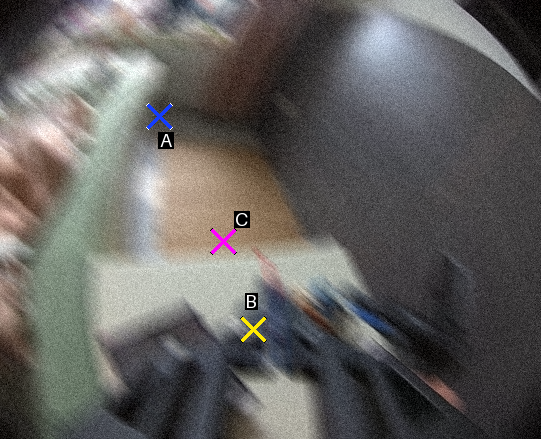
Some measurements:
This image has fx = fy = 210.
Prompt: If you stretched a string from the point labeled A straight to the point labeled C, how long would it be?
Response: Around 1.087 m

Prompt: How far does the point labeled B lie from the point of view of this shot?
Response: Around 0.084 m

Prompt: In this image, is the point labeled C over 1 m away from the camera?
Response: No

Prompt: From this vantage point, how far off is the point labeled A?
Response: Around 1.132 m

